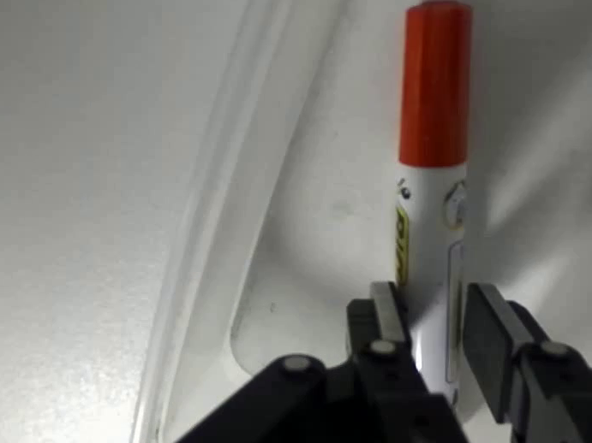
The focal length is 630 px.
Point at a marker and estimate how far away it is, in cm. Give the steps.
Pixel: (431, 190)
Opposite edges: (396, 200), (464, 203)
Apparent size = √((464 − 396)² + (203 − 200)²) = 68 px
Actual size ≈ 1.7 cm
Depth = focal length × actual size / apparent size = 630 × 1.7 / 68 = 15.8 cm
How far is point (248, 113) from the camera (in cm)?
16.9
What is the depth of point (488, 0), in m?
0.154
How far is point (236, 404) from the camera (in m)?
0.110
